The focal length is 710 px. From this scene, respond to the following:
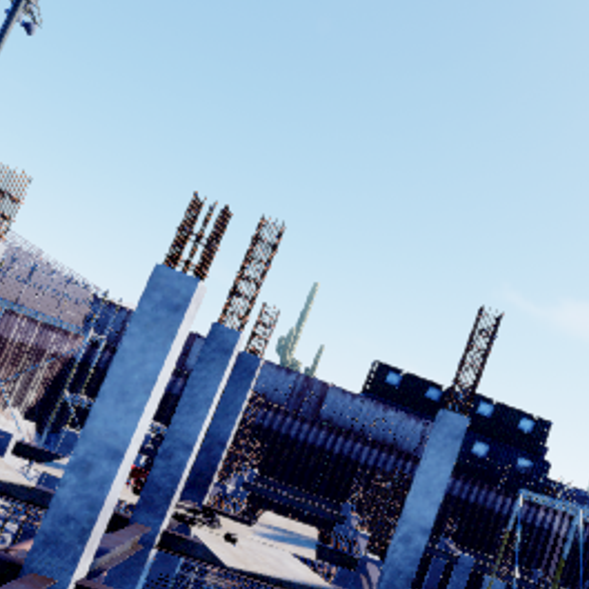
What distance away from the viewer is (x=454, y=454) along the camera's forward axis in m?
14.2

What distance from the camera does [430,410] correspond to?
4580 cm

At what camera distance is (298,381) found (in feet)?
137

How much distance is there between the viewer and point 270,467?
38390 millimetres

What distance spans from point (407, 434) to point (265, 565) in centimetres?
2794

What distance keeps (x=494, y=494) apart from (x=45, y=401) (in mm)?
23605

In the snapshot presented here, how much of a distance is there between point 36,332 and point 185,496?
56.9 ft

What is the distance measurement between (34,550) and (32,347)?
26.2 m

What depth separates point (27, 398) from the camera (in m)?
35.9

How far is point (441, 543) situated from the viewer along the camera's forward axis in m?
32.6

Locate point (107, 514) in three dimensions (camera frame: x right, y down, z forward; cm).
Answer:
(-232, 295, 984)

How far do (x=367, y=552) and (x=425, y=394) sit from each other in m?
26.5

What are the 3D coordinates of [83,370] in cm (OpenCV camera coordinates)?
(-1034, 418, 3988)

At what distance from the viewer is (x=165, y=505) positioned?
14280mm

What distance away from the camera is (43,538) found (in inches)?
371

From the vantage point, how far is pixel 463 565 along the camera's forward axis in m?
27.7

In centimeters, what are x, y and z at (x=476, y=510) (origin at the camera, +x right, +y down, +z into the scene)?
(1023, 1201, 3728)

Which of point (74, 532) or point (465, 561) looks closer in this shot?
point (74, 532)

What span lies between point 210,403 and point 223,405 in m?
5.02
